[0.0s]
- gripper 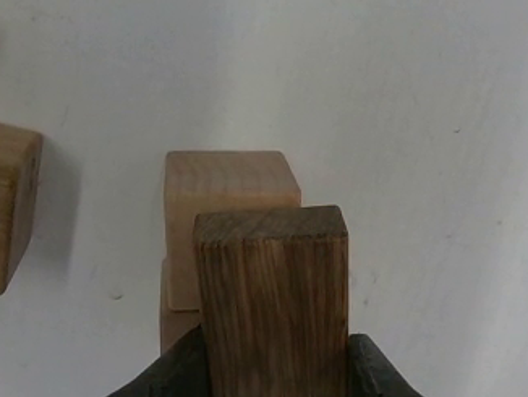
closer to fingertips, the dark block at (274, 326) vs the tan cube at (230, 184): dark block
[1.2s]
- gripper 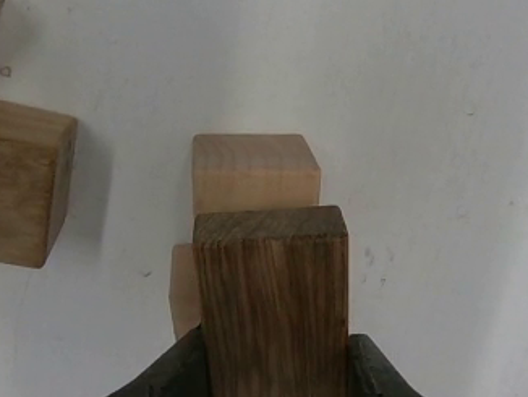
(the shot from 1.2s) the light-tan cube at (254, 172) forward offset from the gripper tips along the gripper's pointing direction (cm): 2.8
